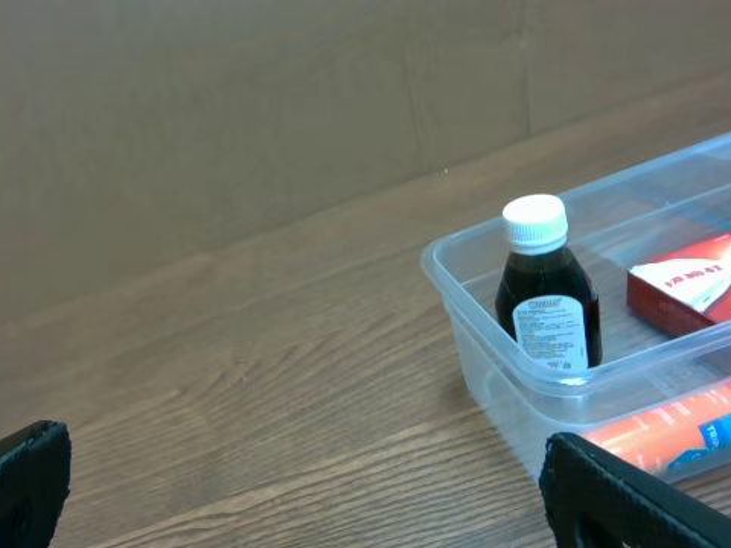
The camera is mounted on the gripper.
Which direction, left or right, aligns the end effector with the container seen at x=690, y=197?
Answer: Right.
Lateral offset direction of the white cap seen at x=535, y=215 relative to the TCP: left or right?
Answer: Right.
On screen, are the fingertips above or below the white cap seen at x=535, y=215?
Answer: Below.
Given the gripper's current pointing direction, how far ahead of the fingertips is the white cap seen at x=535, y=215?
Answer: Roughly 16.8cm.
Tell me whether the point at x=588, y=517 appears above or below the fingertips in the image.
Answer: Below.
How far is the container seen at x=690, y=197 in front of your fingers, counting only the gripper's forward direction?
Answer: Roughly 23.0cm.
